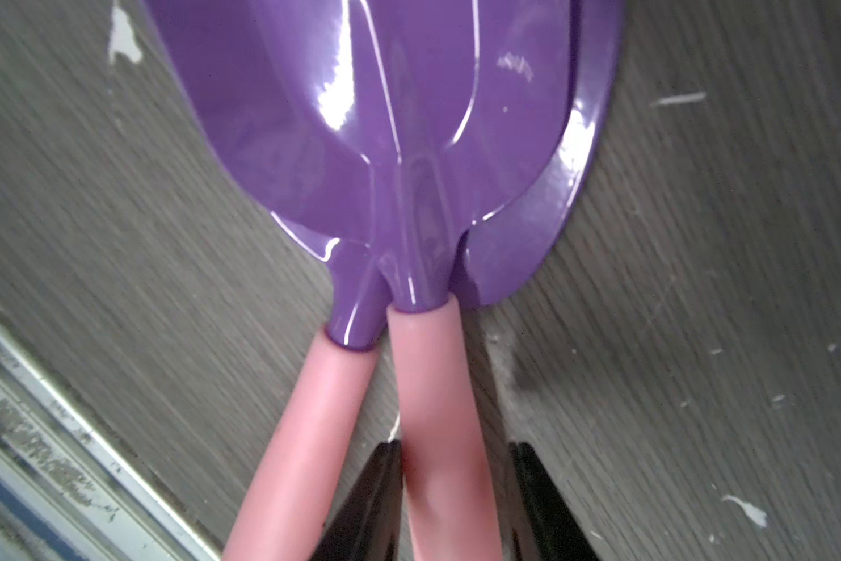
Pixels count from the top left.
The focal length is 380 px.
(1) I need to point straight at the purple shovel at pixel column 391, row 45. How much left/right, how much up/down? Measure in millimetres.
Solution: Left: 14 mm / up: 87 mm
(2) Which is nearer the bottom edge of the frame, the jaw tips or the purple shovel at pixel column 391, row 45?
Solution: The jaw tips
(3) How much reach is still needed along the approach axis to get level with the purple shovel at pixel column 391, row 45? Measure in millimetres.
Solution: 18 mm
